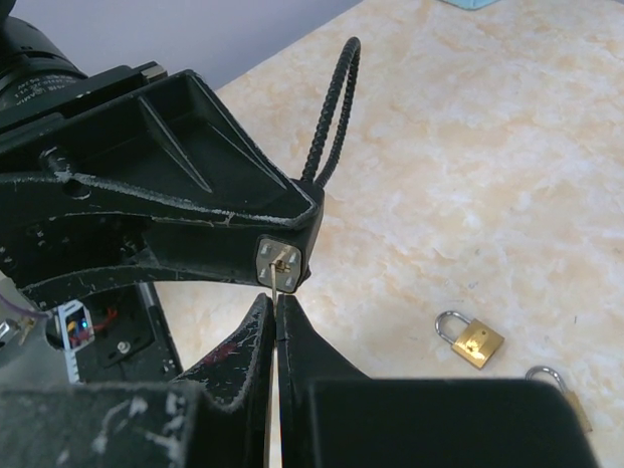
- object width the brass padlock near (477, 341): 4 centimetres
